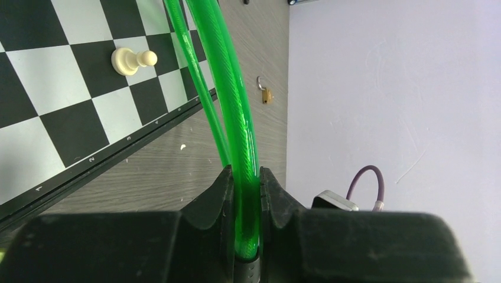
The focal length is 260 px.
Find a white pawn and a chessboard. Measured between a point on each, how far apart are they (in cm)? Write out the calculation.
White pawn: pixel (127, 61), depth: about 18.9 cm
Chessboard: pixel (78, 110), depth: about 16.7 cm
Difference in the image plane: about 4.5 cm
Depth difference = 18.9 - 16.7 = 2.2 cm
Distance = sqrt(difference in the image plane^2 + depth difference^2) = sqrt(4.5^2 + 2.2^2) = 5.0 cm
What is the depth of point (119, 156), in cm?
19.7
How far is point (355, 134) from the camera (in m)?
0.744
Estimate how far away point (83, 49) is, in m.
0.170
